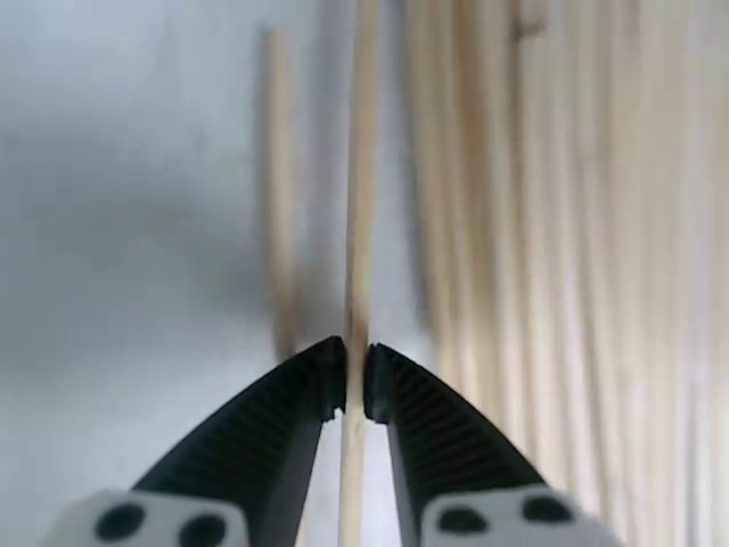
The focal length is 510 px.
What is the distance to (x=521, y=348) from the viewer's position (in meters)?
0.137

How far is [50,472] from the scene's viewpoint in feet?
0.426

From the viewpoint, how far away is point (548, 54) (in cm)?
12.6

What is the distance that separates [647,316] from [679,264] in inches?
0.65

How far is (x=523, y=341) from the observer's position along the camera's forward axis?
0.450 feet

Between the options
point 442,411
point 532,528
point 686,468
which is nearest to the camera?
point 532,528

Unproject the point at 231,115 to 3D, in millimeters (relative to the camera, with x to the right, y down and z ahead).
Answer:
(-33, -37, 119)

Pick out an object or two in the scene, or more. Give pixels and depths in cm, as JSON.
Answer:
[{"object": "stick", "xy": [362, 171], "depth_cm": 12.4}]

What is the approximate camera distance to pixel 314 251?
12.9cm

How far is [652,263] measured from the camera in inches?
5.62

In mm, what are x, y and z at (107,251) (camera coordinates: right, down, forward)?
(-64, -5, 122)

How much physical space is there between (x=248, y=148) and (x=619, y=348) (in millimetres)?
111

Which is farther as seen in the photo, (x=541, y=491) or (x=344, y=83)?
(x=344, y=83)

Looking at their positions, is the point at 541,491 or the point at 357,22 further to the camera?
the point at 357,22

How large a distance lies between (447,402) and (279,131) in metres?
0.073

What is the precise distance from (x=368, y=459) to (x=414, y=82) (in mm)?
96

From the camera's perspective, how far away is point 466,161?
12.7 centimetres

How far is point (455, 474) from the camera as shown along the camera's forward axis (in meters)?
0.088
